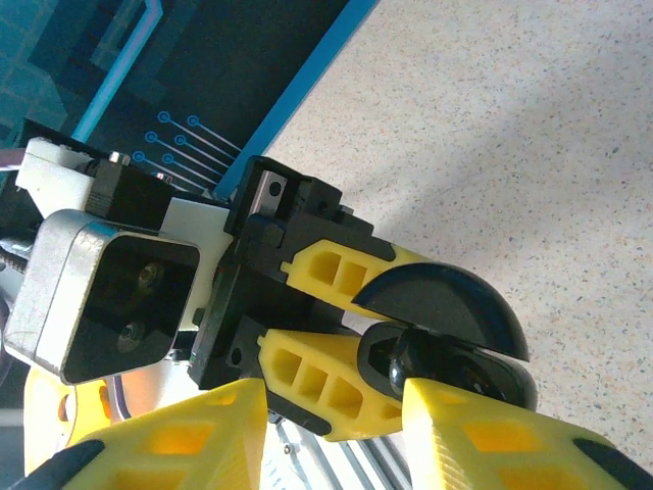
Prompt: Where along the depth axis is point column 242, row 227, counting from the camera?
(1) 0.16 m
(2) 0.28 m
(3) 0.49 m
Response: 1

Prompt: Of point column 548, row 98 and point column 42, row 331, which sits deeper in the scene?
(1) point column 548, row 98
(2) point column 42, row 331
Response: 1

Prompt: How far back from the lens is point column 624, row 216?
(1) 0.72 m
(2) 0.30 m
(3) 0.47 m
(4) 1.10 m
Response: 2

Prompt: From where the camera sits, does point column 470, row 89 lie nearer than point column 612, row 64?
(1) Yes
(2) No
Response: 2

